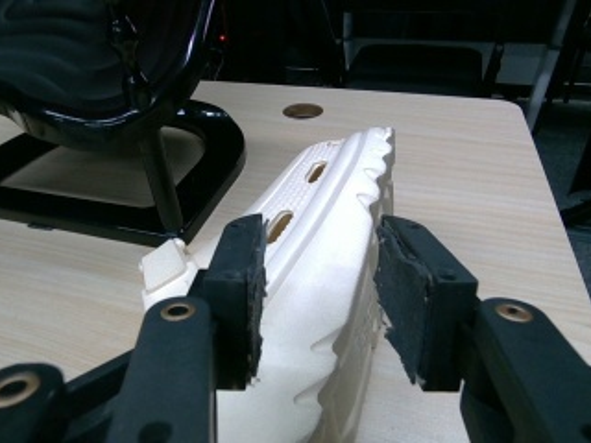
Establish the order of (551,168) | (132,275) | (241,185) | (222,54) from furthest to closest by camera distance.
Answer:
(222,54), (551,168), (241,185), (132,275)

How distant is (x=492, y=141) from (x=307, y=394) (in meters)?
0.394

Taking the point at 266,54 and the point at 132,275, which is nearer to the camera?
the point at 132,275

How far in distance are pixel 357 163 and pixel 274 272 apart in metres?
0.064

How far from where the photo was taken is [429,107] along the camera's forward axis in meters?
0.487

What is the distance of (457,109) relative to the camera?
481mm

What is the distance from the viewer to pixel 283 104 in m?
0.517

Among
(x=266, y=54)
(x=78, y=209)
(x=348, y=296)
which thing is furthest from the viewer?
(x=266, y=54)

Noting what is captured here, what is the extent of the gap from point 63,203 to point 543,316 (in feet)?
1.159

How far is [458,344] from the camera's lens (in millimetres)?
75

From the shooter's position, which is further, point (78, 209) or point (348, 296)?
point (78, 209)

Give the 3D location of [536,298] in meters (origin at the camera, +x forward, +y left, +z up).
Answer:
(0.252, -0.150, -0.048)

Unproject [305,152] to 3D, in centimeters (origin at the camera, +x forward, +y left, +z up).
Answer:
(20.5, -0.5, 3.5)

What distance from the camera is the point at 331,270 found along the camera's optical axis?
129 mm

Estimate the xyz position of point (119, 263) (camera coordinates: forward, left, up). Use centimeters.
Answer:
(28.8, 12.8, -3.0)

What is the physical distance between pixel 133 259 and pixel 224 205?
0.284ft

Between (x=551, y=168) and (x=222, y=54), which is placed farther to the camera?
(x=222, y=54)

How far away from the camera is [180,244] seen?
0.580ft

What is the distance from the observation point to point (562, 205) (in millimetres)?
1278

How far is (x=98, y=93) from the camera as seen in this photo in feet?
0.813

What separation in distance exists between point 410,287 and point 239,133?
0.365 meters

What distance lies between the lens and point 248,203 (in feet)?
1.123

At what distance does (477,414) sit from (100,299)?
0.250 metres
